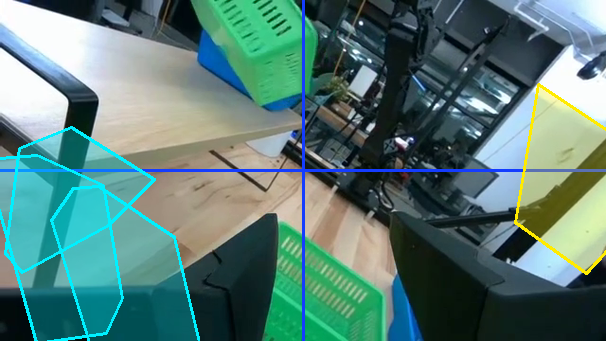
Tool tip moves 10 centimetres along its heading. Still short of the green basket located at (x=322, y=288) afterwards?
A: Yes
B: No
A
